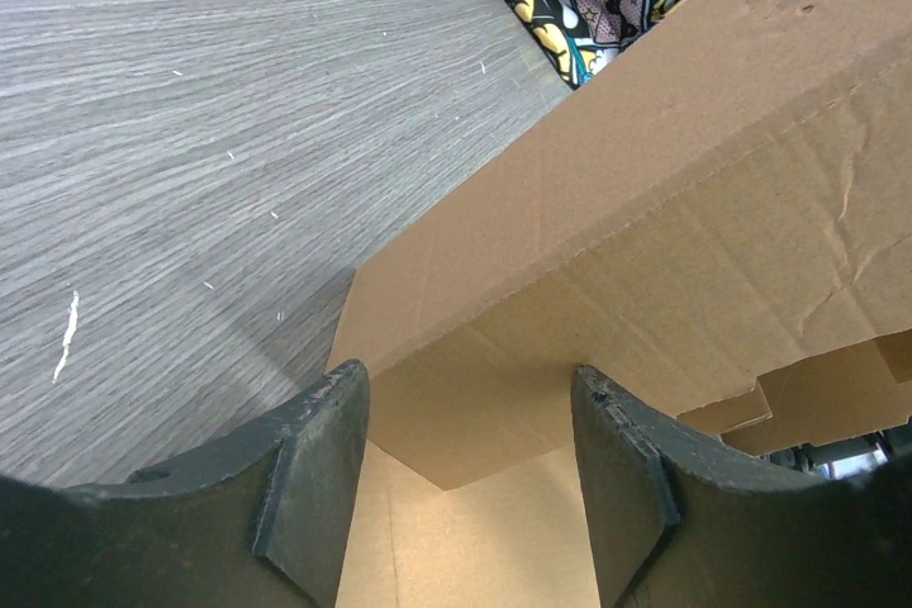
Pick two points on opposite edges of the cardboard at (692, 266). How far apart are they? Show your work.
Real size ~ 9.8 cm
Endpoints: (618, 58), (739, 394)
Size in pixels = sqrt((739 - 618)**2 + (394 - 58)**2) = 357 px
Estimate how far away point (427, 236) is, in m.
0.187
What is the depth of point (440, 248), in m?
0.173
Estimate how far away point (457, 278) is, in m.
0.153
